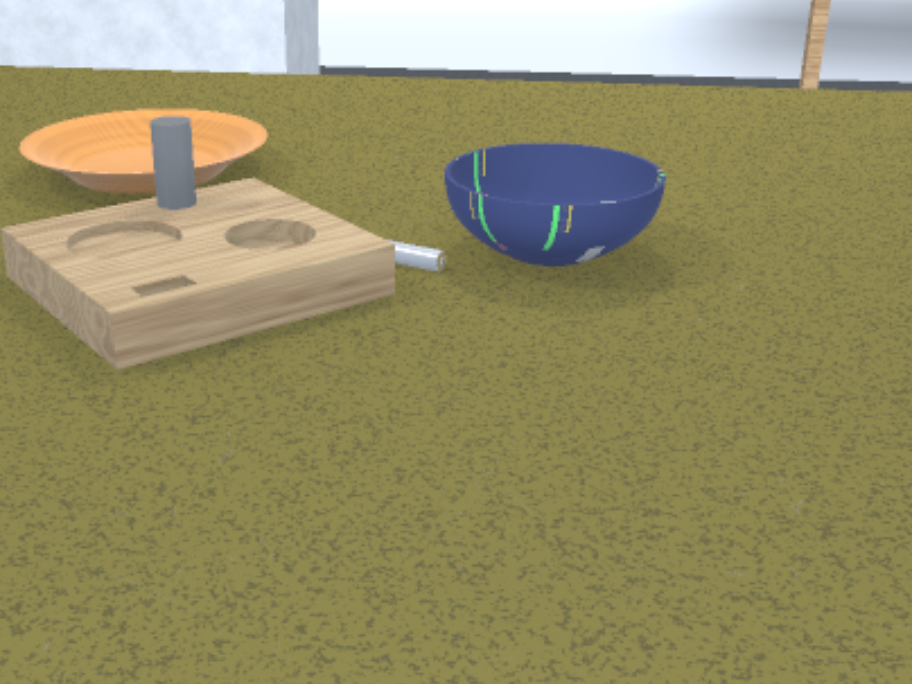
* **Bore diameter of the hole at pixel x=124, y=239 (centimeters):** 5 centimeters
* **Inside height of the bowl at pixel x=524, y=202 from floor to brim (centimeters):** 3 centimeters
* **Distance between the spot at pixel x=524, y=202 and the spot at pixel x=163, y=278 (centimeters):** 17 centimeters
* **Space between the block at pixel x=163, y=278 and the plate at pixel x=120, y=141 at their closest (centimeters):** 5 centimeters
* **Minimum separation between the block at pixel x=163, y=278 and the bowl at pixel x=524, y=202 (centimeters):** 5 centimeters
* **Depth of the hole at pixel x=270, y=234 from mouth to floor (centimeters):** 1 centimeter
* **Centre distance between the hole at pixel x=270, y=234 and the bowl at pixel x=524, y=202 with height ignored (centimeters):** 14 centimeters
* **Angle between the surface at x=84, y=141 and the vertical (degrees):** 61°
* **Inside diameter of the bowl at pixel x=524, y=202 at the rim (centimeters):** 10 centimeters
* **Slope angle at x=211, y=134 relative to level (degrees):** 29°
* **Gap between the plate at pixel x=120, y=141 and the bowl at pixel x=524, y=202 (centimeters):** 14 centimeters
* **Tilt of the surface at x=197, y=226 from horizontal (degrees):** 0°
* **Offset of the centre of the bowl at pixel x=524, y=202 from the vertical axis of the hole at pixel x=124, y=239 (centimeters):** 21 centimeters
